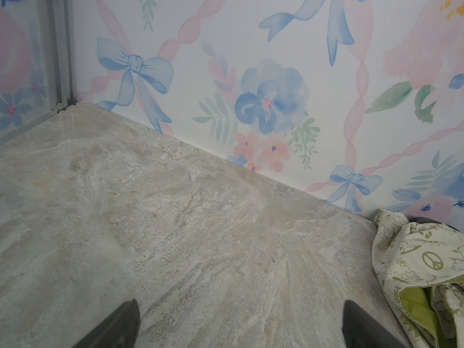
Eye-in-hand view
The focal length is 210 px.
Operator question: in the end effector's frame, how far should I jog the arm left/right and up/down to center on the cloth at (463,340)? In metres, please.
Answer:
The gripper should go 0.307 metres to the right and 0.209 metres down.
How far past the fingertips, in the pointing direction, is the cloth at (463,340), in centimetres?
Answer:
10.5 centimetres in the pointing direction.
